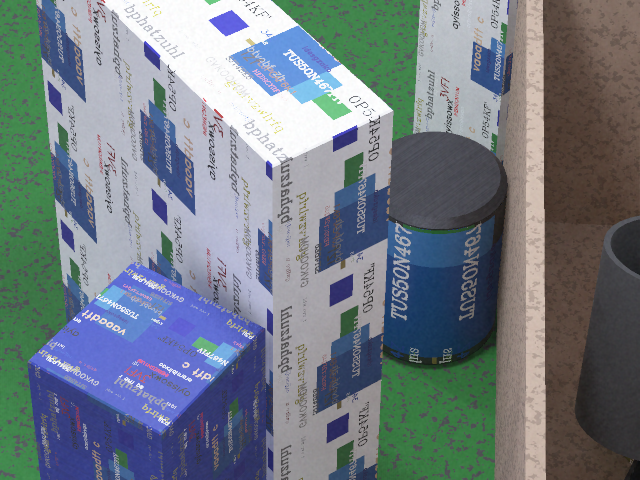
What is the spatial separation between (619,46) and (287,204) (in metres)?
0.337

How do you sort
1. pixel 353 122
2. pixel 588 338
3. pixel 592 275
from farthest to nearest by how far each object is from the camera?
1. pixel 592 275
2. pixel 588 338
3. pixel 353 122

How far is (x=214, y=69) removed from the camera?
38.42 inches

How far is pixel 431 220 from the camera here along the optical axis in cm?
117.0

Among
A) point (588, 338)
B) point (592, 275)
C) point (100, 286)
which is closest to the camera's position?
point (588, 338)

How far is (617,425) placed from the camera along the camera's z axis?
103.6 cm

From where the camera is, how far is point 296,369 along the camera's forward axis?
3.378 feet

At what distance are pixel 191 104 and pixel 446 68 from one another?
1.230ft

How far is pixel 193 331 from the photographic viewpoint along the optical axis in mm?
1002

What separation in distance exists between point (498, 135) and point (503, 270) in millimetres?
130

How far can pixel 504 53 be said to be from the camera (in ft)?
4.207

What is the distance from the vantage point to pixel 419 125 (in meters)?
1.371

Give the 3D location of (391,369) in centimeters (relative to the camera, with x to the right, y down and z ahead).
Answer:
(3.9, 7.0, 124.5)

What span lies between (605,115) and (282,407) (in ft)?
1.041

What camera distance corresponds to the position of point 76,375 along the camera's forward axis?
98.3cm

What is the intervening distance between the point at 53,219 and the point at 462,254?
0.266m

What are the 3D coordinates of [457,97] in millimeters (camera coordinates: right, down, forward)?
(79, -82, 1332)

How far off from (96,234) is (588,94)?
11.55 inches

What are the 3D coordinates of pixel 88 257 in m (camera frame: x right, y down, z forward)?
(-0.116, 0.009, 1.156)

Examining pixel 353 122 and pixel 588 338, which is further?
pixel 588 338

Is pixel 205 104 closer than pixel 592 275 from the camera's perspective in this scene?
Yes

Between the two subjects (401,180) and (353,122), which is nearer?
(353,122)

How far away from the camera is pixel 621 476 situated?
1189 millimetres
